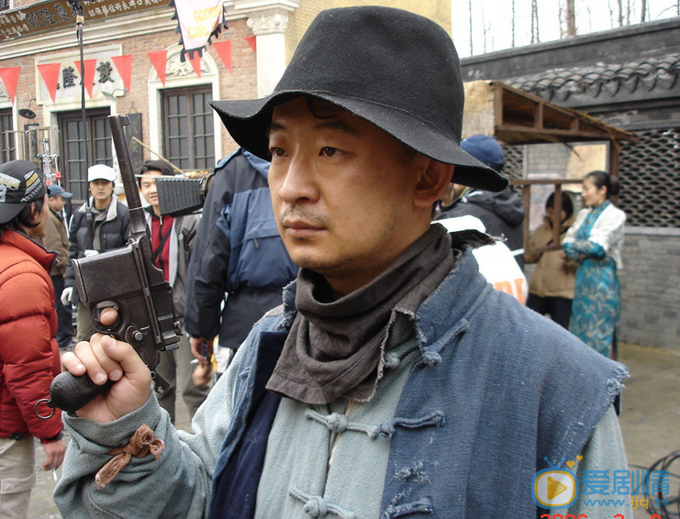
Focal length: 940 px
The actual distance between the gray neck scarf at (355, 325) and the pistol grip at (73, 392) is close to 27.2 centimetres.
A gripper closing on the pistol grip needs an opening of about 3.5 centimetres.
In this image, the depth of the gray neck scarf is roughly 89.0 centimetres.
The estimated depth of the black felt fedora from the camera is 87.0 centimetres.
